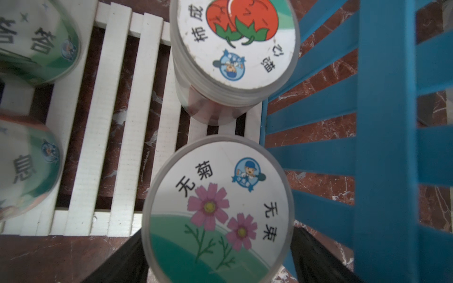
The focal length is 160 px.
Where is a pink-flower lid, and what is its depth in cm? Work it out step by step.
Location: (219, 208)
Opposite edges: (143, 208), (293, 209)
Span in the image = sqrt((293 - 143)**2 + (209 - 208)**2) = 150 px
Real span ~ 8.2 cm
Depth = focal length * real span / span in the image = 160 * 8.2 / 150 = 8.7 cm
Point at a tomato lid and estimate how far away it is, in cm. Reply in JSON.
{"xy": [239, 36], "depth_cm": 9.5}
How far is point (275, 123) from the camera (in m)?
0.174
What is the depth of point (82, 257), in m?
0.154
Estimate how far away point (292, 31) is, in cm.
10.5
